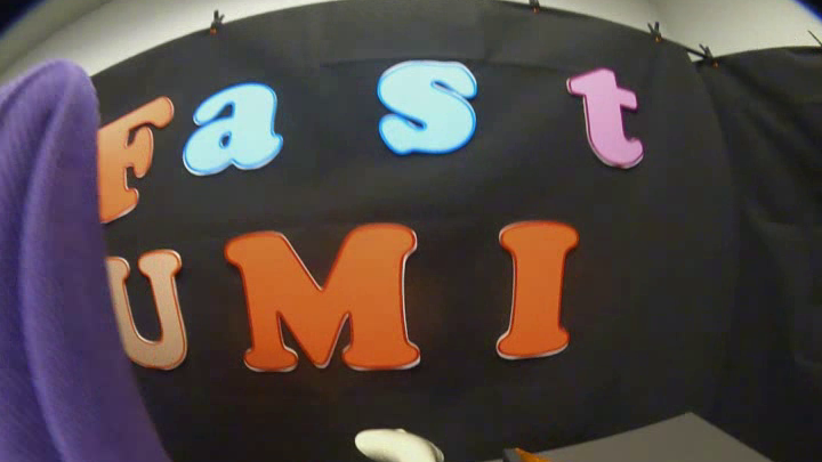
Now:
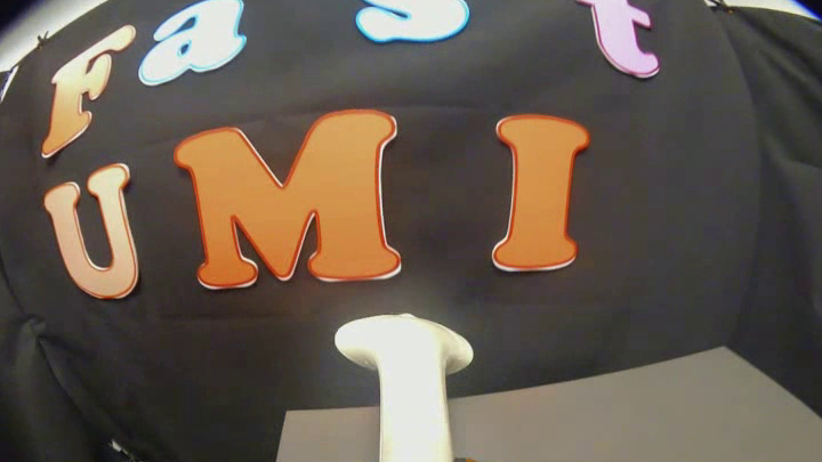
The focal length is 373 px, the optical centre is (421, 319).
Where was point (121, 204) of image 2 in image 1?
[172, 288]
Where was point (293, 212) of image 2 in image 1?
[330, 312]
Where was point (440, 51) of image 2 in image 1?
[451, 162]
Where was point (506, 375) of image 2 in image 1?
[508, 445]
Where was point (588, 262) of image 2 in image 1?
[579, 347]
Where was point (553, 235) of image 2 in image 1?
[548, 327]
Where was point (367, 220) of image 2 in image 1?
[392, 321]
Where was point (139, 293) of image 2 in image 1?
[186, 367]
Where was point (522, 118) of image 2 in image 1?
[521, 225]
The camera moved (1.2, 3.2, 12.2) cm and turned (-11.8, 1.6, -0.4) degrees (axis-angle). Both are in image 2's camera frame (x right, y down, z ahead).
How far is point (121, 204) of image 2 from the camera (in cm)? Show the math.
Match in image 1: (172, 288)
Lens distortion: too large to triangulate
Depth ≈ 48.7 cm
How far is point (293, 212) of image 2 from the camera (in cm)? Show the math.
Match in image 1: (330, 312)
Lens distortion: too large to triangulate
Depth ≈ 55.0 cm
